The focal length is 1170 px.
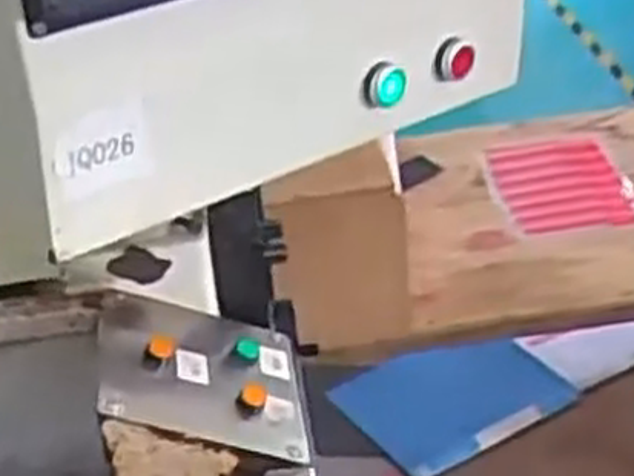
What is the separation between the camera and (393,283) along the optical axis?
138.8cm

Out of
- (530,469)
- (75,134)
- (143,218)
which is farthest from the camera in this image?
(530,469)

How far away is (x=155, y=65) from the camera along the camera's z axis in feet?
2.191

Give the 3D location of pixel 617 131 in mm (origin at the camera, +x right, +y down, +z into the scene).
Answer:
(428, -152, 1688)

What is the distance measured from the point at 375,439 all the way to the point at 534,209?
15.95 inches

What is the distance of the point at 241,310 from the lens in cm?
79.9

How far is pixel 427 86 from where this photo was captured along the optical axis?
0.812 metres

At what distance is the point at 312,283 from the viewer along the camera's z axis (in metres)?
1.344

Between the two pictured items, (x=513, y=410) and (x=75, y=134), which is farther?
(x=513, y=410)

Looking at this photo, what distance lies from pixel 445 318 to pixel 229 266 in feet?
2.027

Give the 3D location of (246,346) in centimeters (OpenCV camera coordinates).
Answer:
(-4.5, 6.9, 73.7)

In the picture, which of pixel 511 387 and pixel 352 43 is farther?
pixel 511 387

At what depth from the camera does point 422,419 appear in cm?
169.4

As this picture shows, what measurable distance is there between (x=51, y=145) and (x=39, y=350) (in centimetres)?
16.8

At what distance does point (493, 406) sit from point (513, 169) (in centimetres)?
34.9

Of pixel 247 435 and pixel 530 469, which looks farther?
pixel 530 469

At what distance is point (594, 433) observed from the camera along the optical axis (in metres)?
1.615

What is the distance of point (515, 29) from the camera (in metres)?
0.842

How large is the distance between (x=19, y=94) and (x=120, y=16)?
83 millimetres

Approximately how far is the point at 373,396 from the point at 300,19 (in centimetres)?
104.9

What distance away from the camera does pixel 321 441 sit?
1682 millimetres

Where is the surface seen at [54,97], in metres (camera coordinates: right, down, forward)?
(-0.141, -0.075, 0.622)

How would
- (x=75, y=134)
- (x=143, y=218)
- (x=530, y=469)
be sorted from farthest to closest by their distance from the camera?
(x=530, y=469) > (x=143, y=218) > (x=75, y=134)
